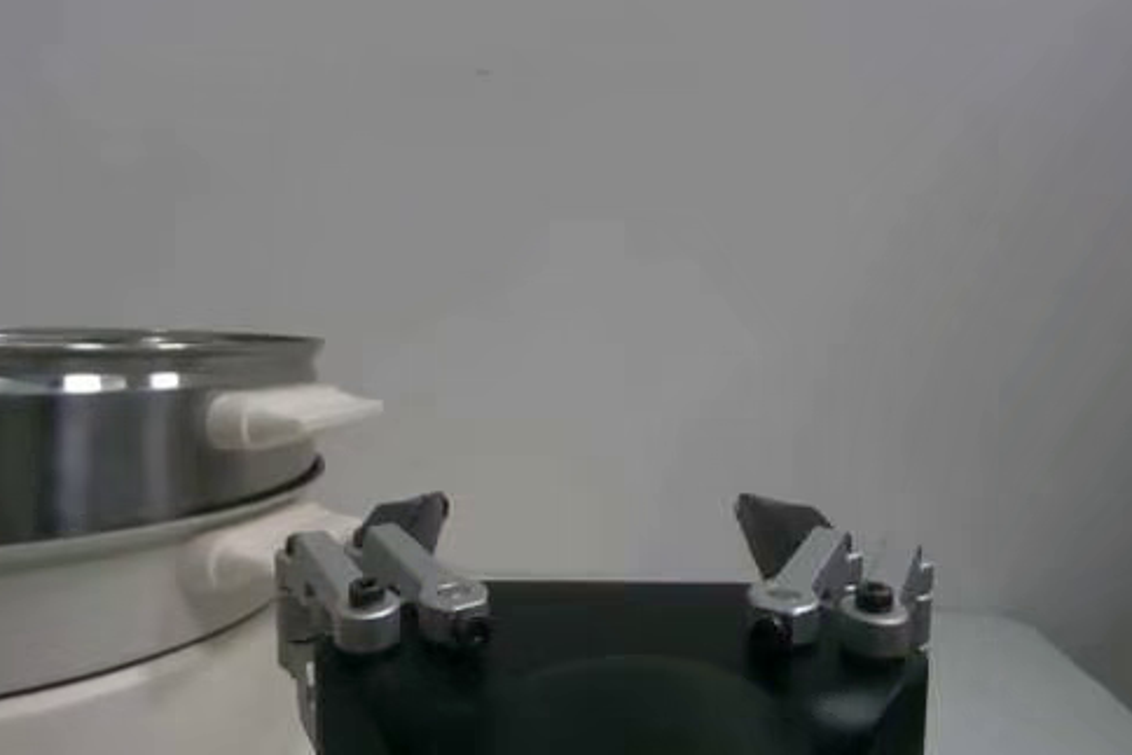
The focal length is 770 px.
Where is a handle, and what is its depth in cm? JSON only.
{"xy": [265, 419], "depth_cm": 32.6}
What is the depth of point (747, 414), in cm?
68.1
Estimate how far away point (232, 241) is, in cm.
74.3
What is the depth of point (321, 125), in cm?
72.2
